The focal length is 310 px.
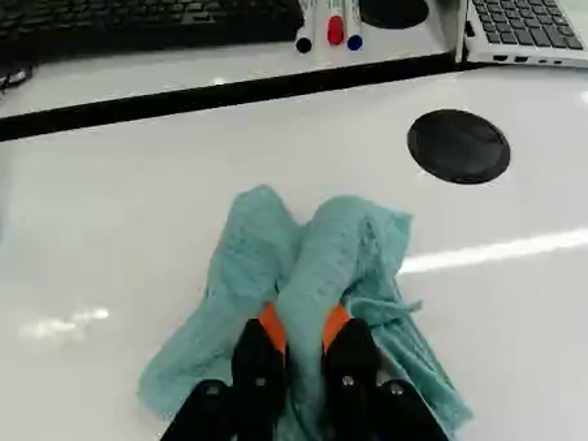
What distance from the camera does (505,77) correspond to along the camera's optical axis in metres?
0.334

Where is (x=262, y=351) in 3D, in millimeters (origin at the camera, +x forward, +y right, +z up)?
(128, -14, -57)

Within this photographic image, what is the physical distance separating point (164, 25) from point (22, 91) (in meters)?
0.158

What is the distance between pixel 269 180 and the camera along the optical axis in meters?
0.271

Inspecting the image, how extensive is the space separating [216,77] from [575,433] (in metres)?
0.403

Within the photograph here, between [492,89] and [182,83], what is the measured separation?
311mm

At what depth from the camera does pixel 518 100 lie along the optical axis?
31.5cm

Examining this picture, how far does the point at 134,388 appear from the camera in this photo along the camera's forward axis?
185mm

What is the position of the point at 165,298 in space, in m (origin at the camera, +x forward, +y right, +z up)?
(0.217, -0.090, -0.055)

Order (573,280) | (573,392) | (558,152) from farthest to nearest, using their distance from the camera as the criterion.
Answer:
(558,152)
(573,280)
(573,392)

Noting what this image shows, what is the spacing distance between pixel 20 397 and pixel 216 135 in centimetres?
24.2

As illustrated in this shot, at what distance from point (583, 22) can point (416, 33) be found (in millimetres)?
186

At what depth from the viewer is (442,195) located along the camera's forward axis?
10.15 inches

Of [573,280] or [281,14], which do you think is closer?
[573,280]

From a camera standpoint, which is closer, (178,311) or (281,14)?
(178,311)

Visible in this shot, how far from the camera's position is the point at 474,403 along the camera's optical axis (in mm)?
175

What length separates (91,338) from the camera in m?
0.202

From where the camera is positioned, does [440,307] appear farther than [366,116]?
No

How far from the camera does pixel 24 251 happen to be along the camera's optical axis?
0.239 metres

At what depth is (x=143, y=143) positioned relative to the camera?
296 mm

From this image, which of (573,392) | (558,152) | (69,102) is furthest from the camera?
(69,102)

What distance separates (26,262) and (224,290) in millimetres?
161

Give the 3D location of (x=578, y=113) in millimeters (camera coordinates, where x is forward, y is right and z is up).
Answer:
(304, 276, 103)
